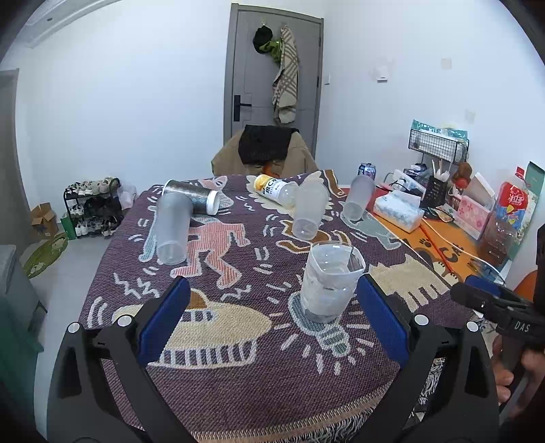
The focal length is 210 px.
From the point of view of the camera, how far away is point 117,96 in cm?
121.3

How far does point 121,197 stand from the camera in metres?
1.529

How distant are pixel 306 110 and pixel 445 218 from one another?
1.624 m

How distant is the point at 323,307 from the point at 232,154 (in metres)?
1.076

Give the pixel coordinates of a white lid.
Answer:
(213, 202)

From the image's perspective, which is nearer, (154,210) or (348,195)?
(154,210)

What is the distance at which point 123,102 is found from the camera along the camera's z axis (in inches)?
49.70

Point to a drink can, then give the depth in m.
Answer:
(366, 170), 0.655 m

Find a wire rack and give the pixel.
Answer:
[439, 143]

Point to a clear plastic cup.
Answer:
(327, 281)

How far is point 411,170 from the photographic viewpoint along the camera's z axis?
2.621ft

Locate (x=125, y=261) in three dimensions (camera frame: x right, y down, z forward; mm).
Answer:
(-279, 81, 321)

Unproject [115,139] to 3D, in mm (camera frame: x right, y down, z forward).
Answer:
(-1408, -711, 1390)

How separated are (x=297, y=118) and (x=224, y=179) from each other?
1467mm

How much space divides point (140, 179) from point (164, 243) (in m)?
1.743

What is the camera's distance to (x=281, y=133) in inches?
43.15

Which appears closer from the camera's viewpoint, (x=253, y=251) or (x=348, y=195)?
(x=253, y=251)

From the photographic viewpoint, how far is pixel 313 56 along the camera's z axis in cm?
153.6

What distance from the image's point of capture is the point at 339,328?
256 millimetres

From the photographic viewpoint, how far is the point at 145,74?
3.985ft

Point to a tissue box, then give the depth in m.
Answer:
(399,210), 0.511 m

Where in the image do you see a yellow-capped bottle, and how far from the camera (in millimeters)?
[276, 191], 565 millimeters

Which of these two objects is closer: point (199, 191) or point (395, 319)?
point (395, 319)
